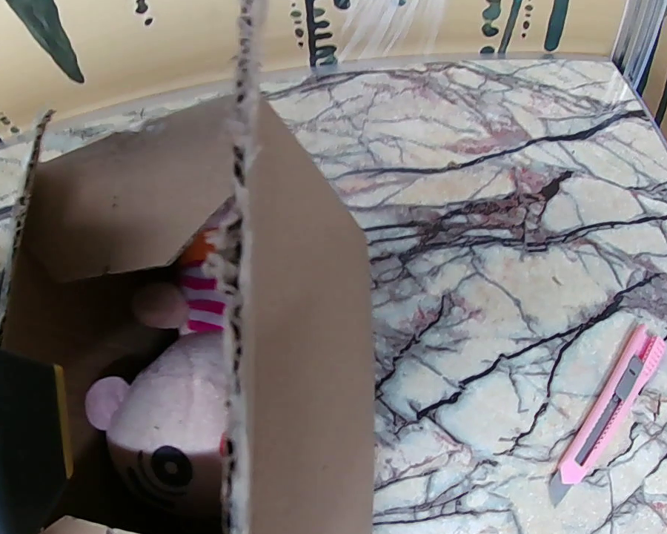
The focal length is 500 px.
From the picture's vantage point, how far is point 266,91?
1.594ft

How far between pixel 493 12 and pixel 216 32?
302 millimetres

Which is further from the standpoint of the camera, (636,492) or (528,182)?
(528,182)

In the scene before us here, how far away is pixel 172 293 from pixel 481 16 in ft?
1.457

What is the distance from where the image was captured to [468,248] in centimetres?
39.0

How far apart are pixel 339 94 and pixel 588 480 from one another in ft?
1.349

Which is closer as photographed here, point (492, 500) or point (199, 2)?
point (492, 500)

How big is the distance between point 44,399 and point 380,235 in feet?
1.037

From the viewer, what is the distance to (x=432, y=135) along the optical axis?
0.445 metres

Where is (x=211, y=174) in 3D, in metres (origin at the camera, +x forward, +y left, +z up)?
(0.174, 0.043, 0.033)

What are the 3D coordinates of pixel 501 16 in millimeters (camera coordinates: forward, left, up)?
(474, -200, 275)

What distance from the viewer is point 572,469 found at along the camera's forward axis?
0.300 m

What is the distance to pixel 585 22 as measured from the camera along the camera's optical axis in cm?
47.6

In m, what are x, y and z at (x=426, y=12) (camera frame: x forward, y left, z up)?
(0.469, -0.110, 0.268)

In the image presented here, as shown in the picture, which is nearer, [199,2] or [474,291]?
[474,291]

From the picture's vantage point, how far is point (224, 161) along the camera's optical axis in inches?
6.81

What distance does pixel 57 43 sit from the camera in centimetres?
42.3

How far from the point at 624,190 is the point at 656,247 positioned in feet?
0.207

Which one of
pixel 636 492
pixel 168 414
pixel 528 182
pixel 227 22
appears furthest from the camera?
pixel 227 22

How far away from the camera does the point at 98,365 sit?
23.3 centimetres

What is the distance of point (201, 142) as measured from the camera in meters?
0.177

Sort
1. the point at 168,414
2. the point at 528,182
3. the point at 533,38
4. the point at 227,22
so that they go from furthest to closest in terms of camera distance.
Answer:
the point at 533,38, the point at 227,22, the point at 528,182, the point at 168,414

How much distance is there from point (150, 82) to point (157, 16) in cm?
9.2
